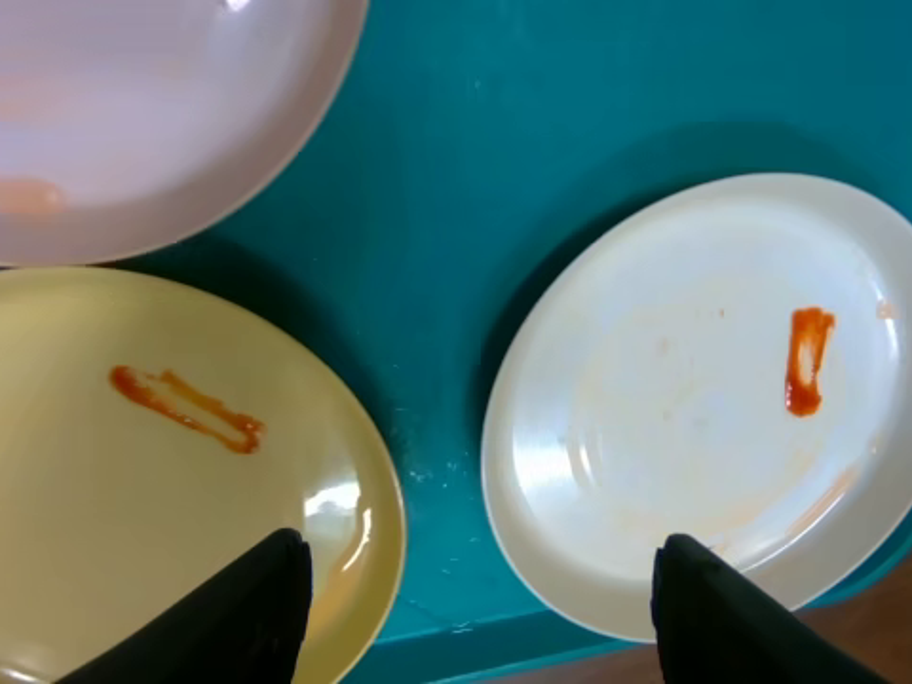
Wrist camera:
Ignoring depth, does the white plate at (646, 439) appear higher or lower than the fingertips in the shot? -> higher
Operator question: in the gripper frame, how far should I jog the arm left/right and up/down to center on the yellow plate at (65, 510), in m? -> left 0.142 metres; down 0.071 metres
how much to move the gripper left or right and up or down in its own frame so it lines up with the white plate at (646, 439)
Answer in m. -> right 0.064 metres; down 0.066 metres
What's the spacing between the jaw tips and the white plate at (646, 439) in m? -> ~0.157 metres
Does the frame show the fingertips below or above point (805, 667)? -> above
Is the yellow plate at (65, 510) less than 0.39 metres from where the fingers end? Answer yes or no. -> yes
